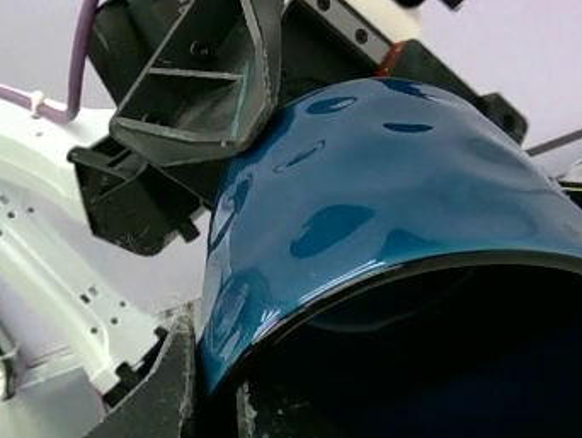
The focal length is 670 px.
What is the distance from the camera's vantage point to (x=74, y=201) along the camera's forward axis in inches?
15.50

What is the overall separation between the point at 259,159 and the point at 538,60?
0.77 meters

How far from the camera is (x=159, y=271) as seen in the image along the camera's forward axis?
877 mm

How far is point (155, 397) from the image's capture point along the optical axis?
9.8 centimetres

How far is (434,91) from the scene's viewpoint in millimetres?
177

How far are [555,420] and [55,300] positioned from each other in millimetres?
445

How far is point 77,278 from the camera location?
528 mm

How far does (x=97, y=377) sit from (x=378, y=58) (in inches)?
14.39

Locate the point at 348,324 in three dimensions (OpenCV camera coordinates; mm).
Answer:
(15, 29, 182)

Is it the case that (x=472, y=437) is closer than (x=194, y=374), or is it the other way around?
(x=194, y=374)

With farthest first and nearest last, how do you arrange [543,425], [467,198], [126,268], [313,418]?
[126,268] → [543,425] → [467,198] → [313,418]

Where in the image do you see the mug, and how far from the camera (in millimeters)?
(417,229), 107 millimeters

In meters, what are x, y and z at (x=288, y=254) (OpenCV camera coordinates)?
(-0.001, 0.006, 0.115)

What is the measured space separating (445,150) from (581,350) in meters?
0.05

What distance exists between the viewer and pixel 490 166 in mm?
131

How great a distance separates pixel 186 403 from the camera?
9.7 cm

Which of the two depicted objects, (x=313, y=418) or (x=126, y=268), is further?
(x=126, y=268)

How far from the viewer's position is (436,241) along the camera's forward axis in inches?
4.08
